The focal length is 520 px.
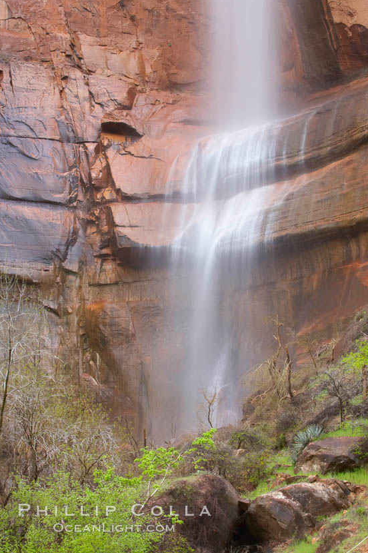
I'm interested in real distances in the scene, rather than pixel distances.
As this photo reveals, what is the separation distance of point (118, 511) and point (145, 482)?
6.90 feet

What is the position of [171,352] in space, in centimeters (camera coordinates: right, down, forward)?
(-62, 377, 2578)

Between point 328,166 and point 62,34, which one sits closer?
point 328,166

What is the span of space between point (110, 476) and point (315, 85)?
28877mm

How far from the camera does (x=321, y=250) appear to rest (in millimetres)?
22343

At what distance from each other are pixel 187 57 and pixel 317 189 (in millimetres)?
18529

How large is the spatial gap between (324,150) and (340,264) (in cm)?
572

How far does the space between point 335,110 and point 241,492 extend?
19.1m

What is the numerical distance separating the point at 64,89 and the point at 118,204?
8924mm

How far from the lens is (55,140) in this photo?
2956cm

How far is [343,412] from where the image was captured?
42.5 ft

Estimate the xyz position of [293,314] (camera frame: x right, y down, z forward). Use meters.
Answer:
(4.82, 1.69, 22.85)

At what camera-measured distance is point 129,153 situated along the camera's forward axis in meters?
29.8

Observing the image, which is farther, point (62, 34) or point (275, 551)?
point (62, 34)

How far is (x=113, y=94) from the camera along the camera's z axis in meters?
31.9

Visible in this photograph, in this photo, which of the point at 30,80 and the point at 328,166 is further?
the point at 30,80

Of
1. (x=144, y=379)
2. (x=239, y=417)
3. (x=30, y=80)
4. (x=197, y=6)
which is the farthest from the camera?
(x=197, y=6)

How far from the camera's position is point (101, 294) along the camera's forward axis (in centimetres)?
2694

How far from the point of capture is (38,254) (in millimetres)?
26882

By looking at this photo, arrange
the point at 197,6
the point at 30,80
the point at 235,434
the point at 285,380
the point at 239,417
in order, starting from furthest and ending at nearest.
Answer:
the point at 197,6 → the point at 30,80 → the point at 239,417 → the point at 285,380 → the point at 235,434

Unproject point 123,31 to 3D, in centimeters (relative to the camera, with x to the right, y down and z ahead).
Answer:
(-413, -1658, 3490)

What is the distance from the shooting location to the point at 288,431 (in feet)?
50.5

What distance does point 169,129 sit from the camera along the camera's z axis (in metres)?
31.8
